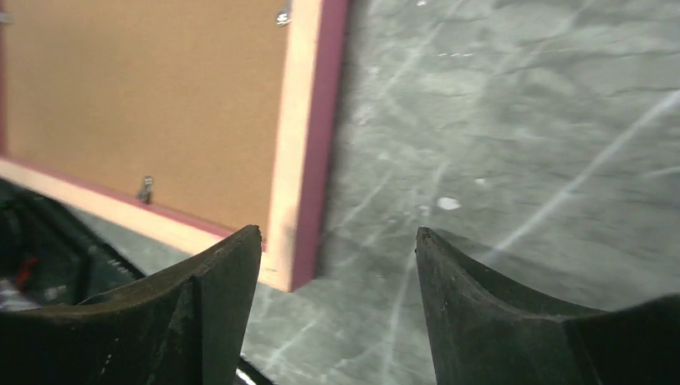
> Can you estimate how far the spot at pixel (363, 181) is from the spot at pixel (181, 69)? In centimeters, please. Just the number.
12.3
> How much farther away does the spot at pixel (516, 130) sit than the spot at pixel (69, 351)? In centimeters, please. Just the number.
7.9
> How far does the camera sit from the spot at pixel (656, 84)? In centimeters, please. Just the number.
11.1
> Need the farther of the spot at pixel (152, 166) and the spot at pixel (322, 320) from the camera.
spot at pixel (152, 166)
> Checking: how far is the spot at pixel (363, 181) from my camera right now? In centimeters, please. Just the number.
16.5
